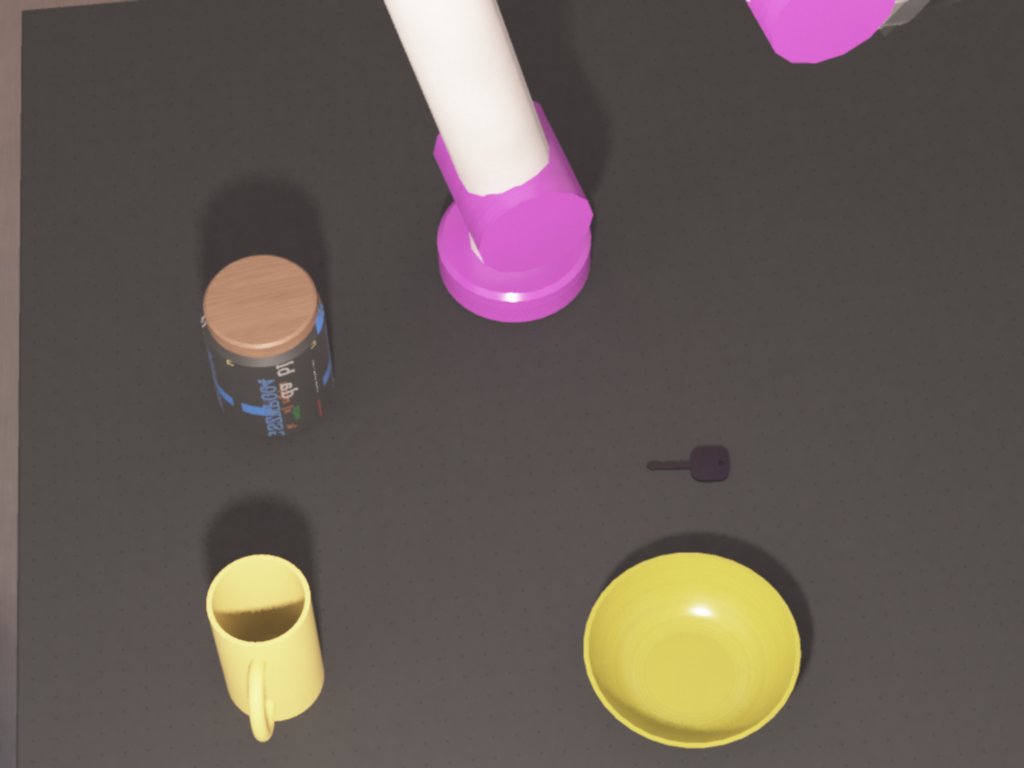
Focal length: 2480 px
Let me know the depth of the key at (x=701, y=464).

1.76 meters

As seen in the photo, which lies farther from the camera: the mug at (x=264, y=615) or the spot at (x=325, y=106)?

the spot at (x=325, y=106)

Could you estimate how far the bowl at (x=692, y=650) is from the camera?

1.68 meters

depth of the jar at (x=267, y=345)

1.69 meters

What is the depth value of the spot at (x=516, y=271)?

1.79 meters

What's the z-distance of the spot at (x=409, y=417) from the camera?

1.79 meters

